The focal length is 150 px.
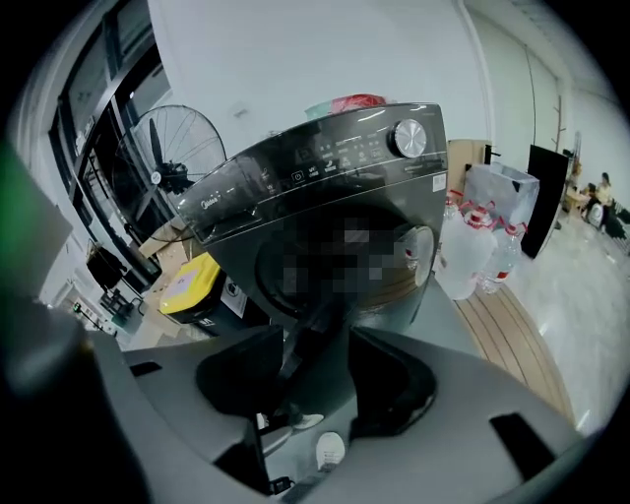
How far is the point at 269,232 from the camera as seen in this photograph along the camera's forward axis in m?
0.289

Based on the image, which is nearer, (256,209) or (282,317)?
(256,209)

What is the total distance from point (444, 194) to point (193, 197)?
0.524 metres

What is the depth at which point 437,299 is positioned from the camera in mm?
706

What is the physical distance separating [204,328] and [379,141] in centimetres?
101.8

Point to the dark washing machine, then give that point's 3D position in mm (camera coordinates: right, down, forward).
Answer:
(335, 167), at (31, -136, 216)

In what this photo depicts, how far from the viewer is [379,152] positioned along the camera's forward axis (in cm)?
20.2

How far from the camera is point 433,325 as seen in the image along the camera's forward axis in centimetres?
62.2

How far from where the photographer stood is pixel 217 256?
1.108ft

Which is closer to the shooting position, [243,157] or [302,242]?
[243,157]

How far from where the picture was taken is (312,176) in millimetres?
224

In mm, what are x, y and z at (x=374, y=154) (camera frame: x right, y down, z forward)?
(94, -160, 204)

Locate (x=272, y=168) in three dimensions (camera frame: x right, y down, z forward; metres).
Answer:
(-0.070, -0.137, 0.216)

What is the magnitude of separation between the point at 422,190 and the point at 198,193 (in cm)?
44.1

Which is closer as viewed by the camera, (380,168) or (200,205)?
(380,168)

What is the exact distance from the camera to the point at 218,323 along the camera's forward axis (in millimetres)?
614

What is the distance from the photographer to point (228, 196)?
24.3 centimetres

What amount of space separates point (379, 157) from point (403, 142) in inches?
1.77
